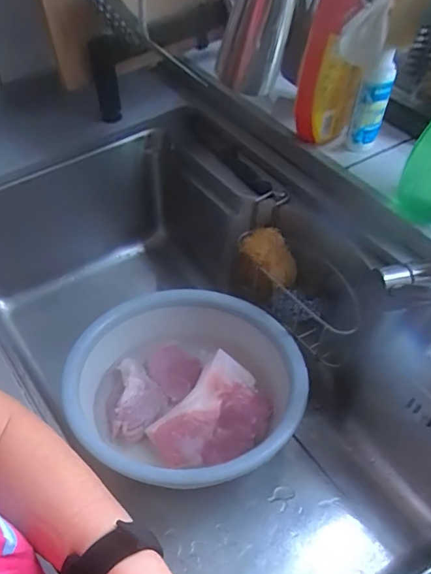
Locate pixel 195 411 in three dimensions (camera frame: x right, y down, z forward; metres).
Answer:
(-0.028, 0.179, 0.654)

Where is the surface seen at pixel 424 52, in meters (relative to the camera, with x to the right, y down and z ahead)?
(0.226, -0.233, 0.661)

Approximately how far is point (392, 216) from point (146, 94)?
500mm

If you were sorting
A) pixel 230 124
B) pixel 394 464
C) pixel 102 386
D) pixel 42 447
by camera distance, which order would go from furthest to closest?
pixel 230 124 → pixel 102 386 → pixel 394 464 → pixel 42 447

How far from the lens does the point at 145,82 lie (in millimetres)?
958

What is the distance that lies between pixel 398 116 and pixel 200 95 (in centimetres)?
33.3

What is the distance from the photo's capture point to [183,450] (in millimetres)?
619

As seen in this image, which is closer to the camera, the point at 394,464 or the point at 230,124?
the point at 394,464

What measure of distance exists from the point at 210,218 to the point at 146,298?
7.31 inches

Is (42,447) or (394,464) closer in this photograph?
(42,447)

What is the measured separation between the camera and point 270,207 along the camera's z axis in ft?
2.486

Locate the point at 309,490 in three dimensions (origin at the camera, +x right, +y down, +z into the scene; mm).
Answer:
(130, 278, 615)

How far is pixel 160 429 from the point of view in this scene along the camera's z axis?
636mm

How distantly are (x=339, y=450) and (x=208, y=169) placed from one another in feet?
1.529

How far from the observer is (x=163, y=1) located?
2.960 ft

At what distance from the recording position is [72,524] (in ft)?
0.859

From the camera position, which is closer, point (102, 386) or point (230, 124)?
point (102, 386)

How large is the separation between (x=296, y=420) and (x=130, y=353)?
296 mm

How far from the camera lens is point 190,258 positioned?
929 mm

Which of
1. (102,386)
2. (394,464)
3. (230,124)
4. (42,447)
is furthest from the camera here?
(230,124)

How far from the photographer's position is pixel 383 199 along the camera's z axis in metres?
0.684

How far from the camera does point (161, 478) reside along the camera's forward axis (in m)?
0.515

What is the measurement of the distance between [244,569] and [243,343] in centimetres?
32.4
